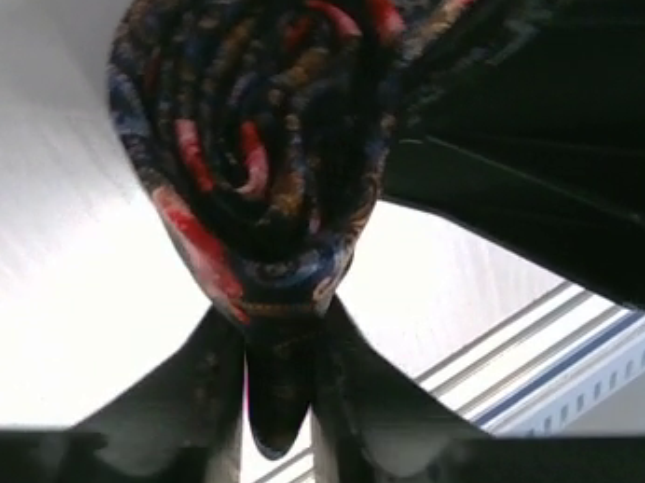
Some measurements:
Q: Please tell me the depth of the spot at column 414, row 178 as seen from the camera. I need it in cm. Digits only.
A: 15.9
Q: Does the spot at column 323, row 34 appear deeper in the image than the spot at column 215, row 358?
A: Yes.
Q: distance from camera to the spiral coil at pixel column 261, row 135? I need it in cm. Digits only.
A: 12.9
Q: hey which is further back, the spot at column 450, row 420 or the spot at column 375, row 0
A: spot at column 375, row 0
Q: Find the depth of the spot at column 211, row 30. I need it in cm. Digits only.
A: 13.9
